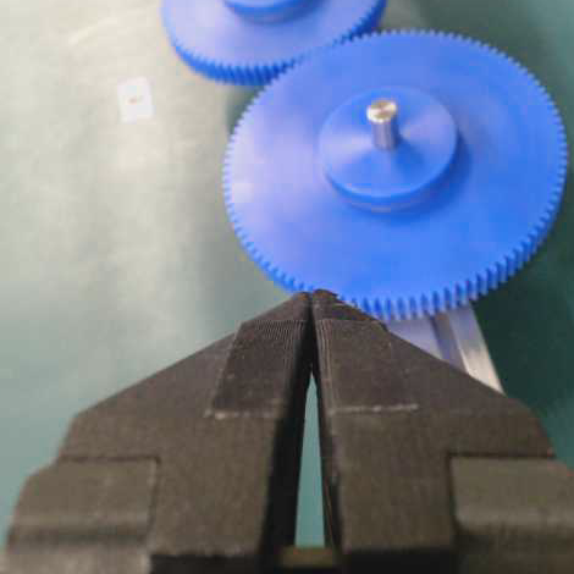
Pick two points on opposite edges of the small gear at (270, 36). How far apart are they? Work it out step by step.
Real span ≈ 9.6 cm
Edges: (169, 36), (351, 36)
Span in pixels = 351 - 169 = 182 px
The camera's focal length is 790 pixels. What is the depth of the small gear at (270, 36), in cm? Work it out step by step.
Distance = focal length × real span / span in pixels = 790 × 9.6 / 182 = 41.7 cm
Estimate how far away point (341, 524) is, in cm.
7.8
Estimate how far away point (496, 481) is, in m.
0.077
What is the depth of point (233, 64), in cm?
39.3
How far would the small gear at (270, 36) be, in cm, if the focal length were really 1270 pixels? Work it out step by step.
Distance = focal length × real span / span in pixels = 1270 × 9.6 / 182 = 67.0 cm
